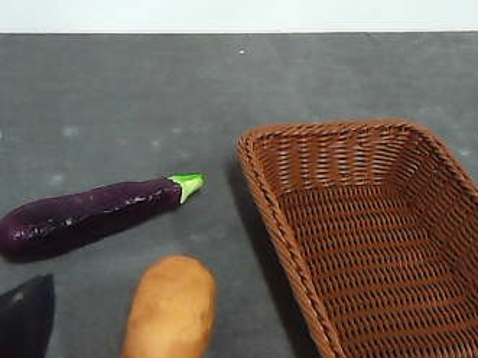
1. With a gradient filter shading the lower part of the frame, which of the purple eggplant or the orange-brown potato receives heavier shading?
the orange-brown potato
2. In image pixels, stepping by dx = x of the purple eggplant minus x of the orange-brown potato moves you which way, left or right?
left
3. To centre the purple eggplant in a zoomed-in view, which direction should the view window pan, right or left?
left
